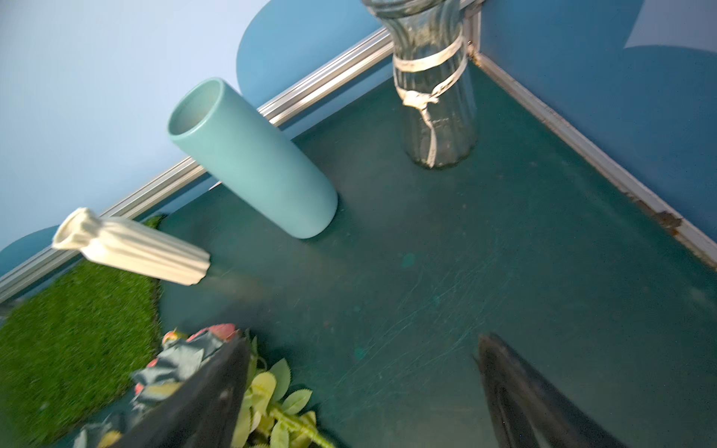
- width across the blue vase: 8.4 cm.
- camera-to-blue vase distance: 23.1 cm.
